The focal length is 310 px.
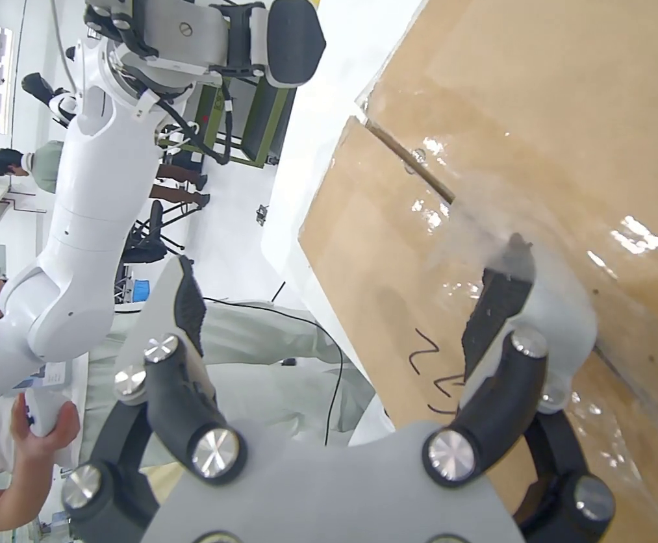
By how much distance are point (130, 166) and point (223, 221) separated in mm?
2457

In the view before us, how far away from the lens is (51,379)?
57.6 centimetres

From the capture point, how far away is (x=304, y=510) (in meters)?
0.055

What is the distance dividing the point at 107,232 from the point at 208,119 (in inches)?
59.63

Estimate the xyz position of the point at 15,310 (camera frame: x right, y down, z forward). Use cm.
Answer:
(-34.3, 4.3, 33.6)

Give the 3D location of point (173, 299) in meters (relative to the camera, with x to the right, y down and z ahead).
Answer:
(-0.048, 0.009, 0.098)

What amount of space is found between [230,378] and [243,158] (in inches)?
53.01

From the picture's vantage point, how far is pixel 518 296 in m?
0.081

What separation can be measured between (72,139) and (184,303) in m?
0.317

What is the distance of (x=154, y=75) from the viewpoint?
8.41 inches

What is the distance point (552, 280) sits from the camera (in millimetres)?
78

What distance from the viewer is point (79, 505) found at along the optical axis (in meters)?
0.060

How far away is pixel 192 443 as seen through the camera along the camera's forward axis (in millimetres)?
63

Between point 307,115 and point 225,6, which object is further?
point 307,115

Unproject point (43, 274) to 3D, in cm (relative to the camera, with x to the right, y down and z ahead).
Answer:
(-32.2, 0.4, 34.8)

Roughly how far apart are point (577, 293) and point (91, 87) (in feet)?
1.244

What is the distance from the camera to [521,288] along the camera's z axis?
8.2cm

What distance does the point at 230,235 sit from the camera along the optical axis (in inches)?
99.08

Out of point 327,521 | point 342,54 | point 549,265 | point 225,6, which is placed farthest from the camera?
point 342,54

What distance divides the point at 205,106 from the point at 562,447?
1913mm

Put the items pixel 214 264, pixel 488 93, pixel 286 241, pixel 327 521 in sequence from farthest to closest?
pixel 214 264
pixel 286 241
pixel 488 93
pixel 327 521

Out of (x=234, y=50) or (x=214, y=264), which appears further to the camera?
(x=214, y=264)

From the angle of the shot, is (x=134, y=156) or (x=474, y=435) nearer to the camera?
(x=474, y=435)
